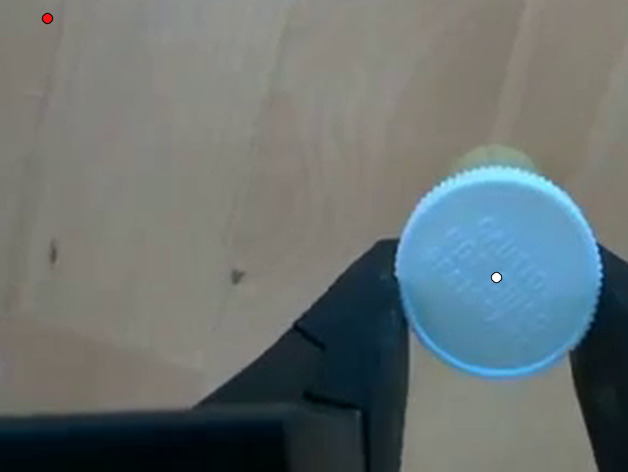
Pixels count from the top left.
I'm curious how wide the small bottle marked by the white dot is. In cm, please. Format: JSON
{"value_cm": 2.5}

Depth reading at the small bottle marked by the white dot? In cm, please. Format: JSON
{"value_cm": 8.2}

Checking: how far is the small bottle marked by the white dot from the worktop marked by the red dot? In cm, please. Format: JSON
{"value_cm": 10.1}

